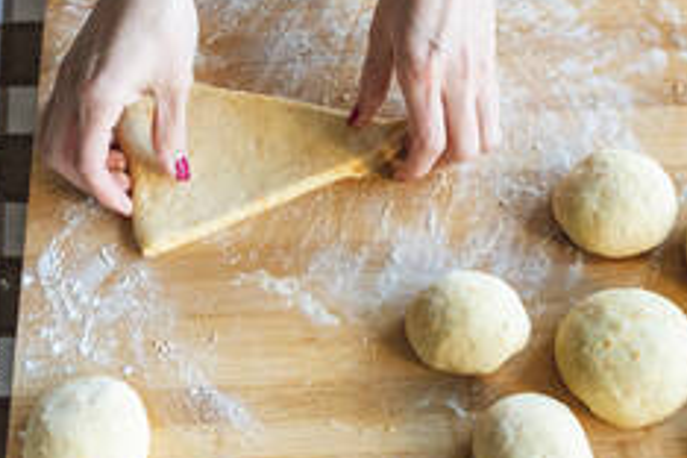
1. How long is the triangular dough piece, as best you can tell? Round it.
Roughly 0.2 m
